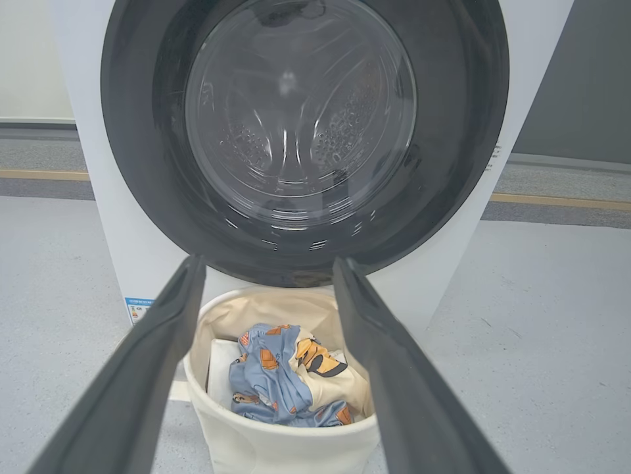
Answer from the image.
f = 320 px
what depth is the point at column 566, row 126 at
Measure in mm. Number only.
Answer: 1479
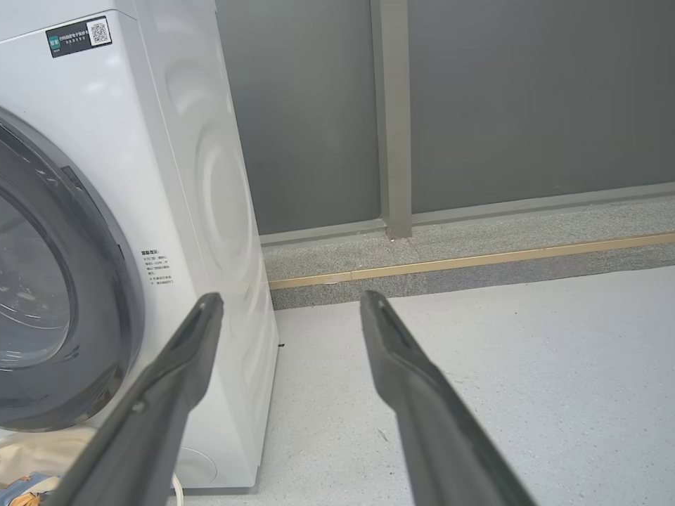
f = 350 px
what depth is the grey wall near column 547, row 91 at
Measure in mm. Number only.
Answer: 1267
